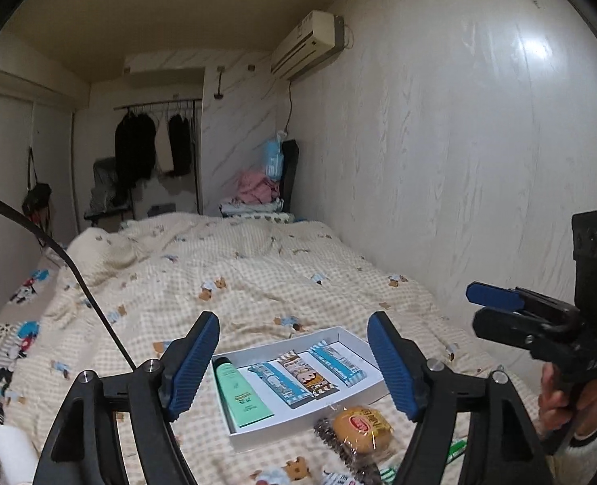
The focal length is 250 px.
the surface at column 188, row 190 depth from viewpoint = 246.6 cm
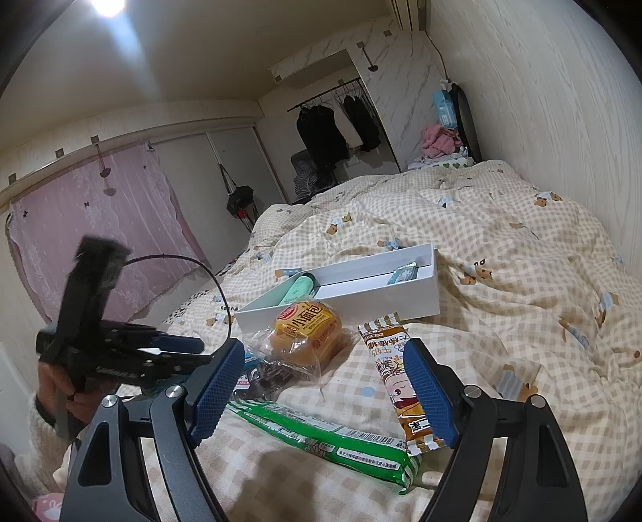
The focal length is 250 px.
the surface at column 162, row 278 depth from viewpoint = 154.1 cm
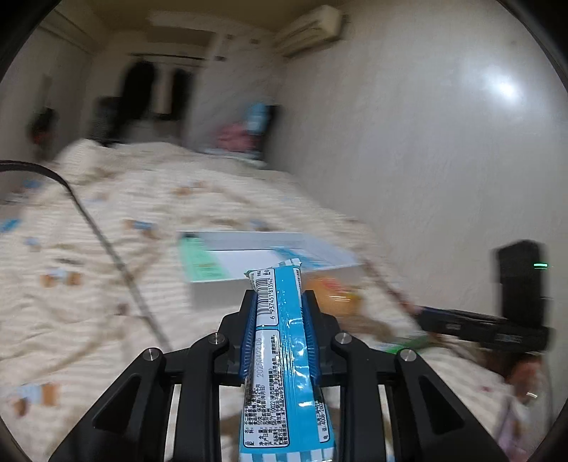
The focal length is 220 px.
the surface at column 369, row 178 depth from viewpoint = 82.7 cm
